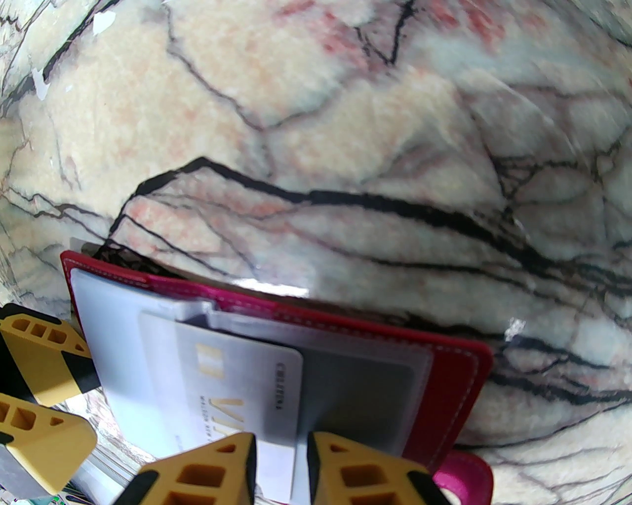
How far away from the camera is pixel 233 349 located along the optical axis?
0.286ft

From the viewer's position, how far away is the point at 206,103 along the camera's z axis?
7.8cm

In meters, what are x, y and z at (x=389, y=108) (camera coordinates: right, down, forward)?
(0.022, -0.031, 0.062)

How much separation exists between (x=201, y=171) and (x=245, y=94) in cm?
2.4

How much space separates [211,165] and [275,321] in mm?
43

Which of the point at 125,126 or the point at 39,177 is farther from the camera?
the point at 39,177

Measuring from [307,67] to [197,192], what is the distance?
44 mm

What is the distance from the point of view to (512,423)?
0.07 m

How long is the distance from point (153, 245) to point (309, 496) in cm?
10.7

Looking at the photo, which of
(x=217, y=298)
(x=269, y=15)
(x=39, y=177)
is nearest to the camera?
(x=269, y=15)

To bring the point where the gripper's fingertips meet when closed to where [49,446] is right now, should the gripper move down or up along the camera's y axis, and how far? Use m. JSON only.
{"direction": "down", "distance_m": 0.021}

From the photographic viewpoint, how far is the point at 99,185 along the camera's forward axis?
10.4cm

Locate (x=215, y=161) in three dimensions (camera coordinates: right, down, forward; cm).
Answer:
(-1.8, -2.4, 8.2)

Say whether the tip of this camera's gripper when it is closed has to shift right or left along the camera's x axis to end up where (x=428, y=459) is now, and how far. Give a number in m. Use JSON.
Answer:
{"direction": "right", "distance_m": 0.040}

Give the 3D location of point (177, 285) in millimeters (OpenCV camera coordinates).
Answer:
(-32, 9, 95)

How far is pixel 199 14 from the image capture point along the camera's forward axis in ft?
0.23

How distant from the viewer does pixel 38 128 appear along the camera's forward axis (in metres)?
0.12

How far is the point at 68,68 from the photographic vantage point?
97mm

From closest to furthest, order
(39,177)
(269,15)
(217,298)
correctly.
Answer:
1. (269,15)
2. (217,298)
3. (39,177)

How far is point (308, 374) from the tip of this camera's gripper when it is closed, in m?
0.02

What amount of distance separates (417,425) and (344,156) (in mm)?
71

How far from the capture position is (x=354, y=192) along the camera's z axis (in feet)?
0.23

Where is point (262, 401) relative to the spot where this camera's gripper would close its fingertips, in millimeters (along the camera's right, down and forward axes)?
(-9, -6, 0)

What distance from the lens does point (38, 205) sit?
131 millimetres

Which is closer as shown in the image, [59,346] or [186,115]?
[186,115]

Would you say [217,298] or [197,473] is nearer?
[197,473]

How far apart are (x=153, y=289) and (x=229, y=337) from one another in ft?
0.10
